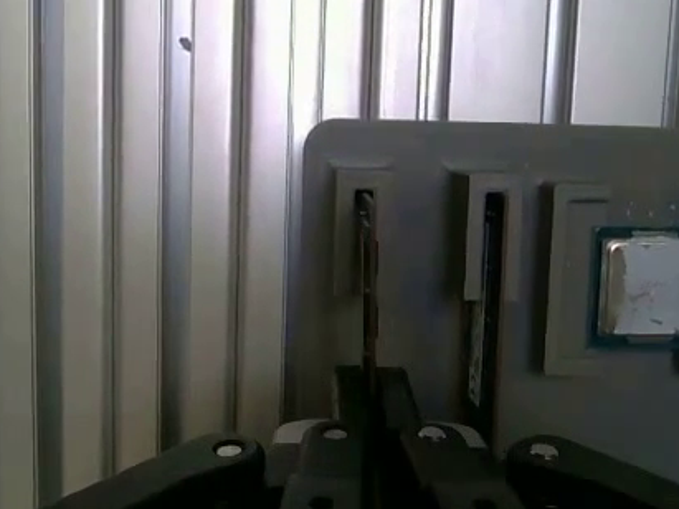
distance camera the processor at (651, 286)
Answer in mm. 193 mm
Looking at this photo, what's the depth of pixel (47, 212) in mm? 201 mm
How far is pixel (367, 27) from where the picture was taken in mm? 196 mm
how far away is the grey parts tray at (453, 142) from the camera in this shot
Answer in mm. 193 mm
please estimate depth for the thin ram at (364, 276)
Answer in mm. 185 mm
